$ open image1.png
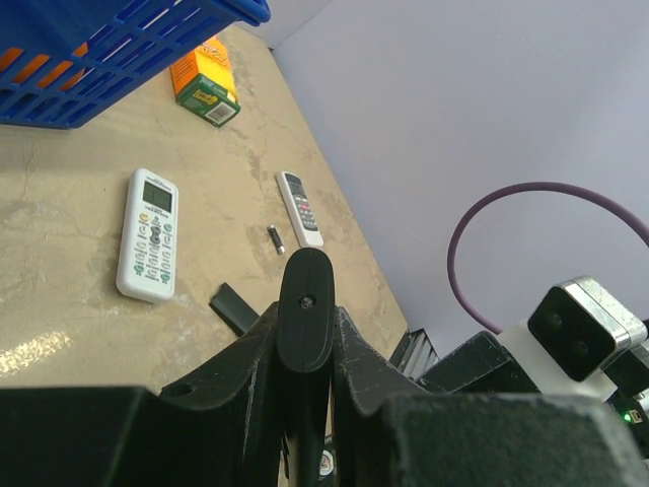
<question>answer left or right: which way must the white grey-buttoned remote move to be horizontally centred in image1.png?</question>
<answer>right</answer>
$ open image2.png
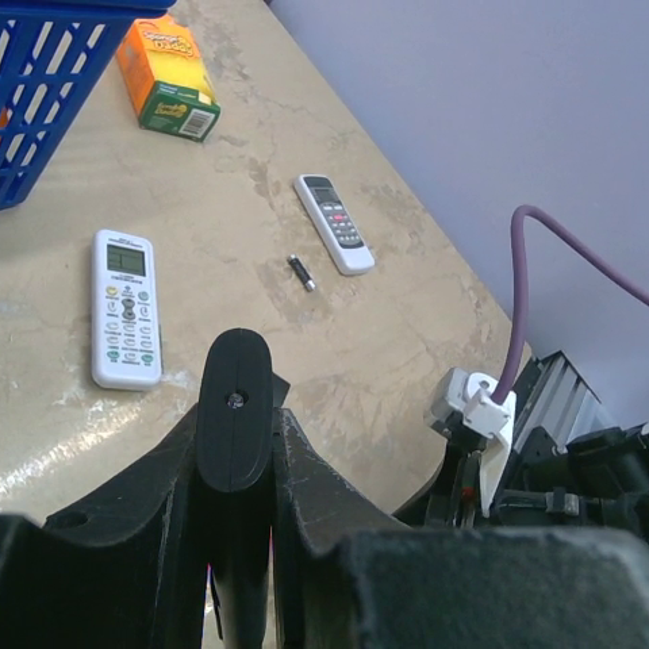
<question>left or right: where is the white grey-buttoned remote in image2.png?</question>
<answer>left</answer>
